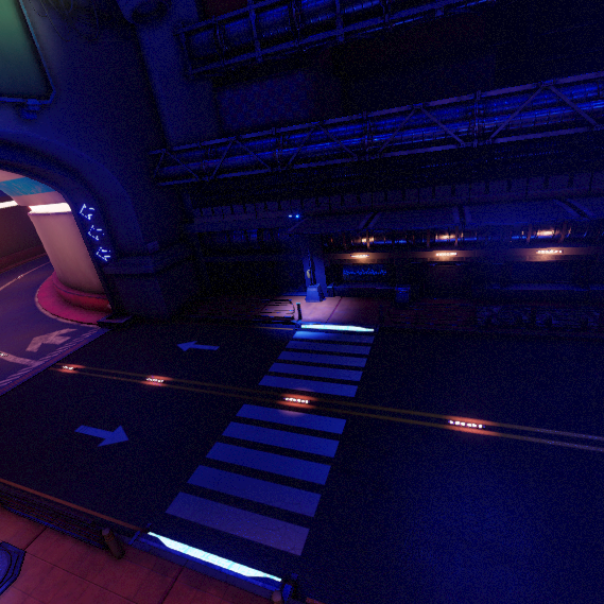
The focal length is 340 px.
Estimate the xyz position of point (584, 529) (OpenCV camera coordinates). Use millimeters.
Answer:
(7138, 5739, 8443)

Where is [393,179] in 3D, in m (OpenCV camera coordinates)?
(5.12, -6.81, 18.93)

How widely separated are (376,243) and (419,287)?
390 centimetres

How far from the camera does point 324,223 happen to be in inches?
717

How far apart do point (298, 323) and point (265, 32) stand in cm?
1722

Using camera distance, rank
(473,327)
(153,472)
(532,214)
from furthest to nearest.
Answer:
(473,327) → (532,214) → (153,472)

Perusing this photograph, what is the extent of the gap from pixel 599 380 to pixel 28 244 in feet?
227

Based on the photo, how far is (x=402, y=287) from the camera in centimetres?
2045

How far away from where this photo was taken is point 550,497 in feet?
30.4

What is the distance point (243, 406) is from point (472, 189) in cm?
1575

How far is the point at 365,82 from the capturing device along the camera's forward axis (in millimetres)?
26826

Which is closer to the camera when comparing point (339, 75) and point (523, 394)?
point (523, 394)

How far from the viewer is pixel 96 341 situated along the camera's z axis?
22663 millimetres

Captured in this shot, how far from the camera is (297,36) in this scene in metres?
20.9

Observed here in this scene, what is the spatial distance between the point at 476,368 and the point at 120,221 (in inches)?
874

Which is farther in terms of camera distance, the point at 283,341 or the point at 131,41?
the point at 131,41

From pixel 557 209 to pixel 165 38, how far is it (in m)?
24.2

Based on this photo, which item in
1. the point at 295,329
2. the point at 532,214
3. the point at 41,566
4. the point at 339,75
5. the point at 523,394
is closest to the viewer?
the point at 41,566

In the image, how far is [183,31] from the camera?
69.8 feet

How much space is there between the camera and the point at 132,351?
20.6 metres

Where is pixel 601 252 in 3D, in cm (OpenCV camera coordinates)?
(1494, -248, 1673)

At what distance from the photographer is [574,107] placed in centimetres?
1378

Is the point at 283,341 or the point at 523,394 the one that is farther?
the point at 283,341
